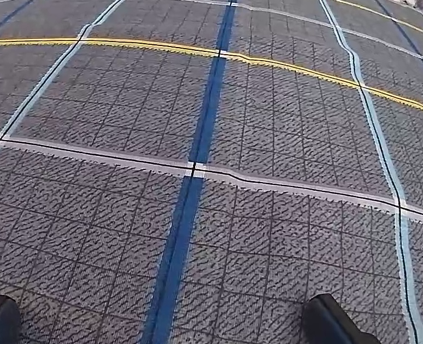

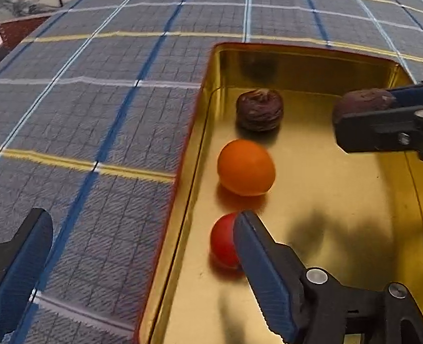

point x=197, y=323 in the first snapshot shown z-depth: 106 mm
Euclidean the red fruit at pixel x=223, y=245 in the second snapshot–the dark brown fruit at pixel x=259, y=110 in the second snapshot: 114 mm
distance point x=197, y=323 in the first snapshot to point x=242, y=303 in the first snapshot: 17 mm
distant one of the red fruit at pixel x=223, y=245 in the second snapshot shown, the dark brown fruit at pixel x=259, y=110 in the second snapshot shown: the dark brown fruit
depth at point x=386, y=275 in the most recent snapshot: 166 mm
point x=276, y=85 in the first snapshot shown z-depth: 204 mm
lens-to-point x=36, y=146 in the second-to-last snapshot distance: 151 mm
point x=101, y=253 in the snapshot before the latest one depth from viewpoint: 119 mm
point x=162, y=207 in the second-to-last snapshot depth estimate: 135 mm
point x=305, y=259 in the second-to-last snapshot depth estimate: 127 mm
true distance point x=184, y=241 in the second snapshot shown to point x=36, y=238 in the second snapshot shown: 106 mm
